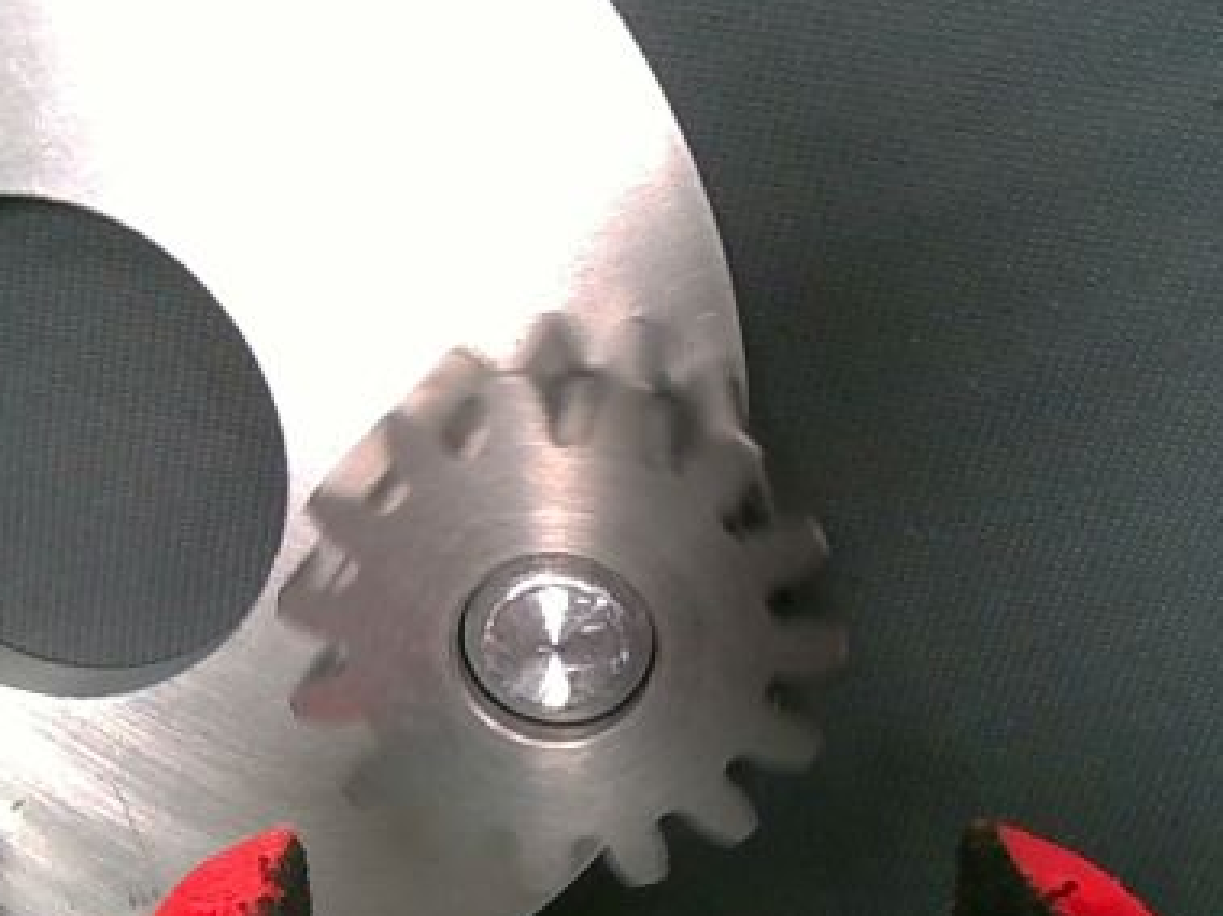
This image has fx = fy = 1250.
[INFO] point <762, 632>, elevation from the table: 30 millimetres.
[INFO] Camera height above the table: 118 millimetres.
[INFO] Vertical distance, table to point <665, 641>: 30 millimetres.
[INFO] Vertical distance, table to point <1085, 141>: 0 millimetres.
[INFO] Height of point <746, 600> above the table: 30 millimetres.
